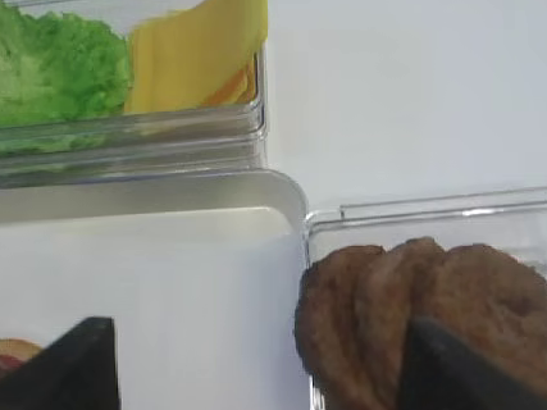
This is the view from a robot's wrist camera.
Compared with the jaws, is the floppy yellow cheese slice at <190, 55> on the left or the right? left
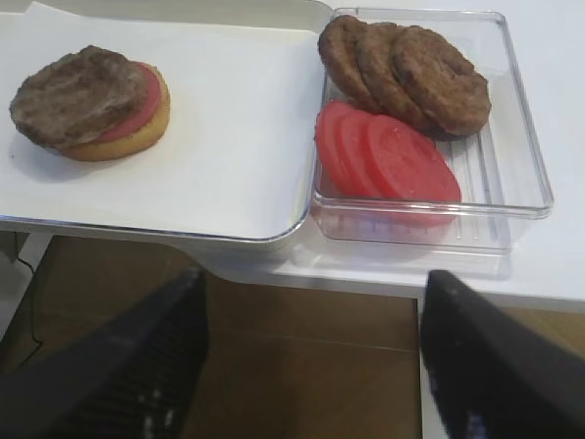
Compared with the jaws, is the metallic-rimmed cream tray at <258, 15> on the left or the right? left
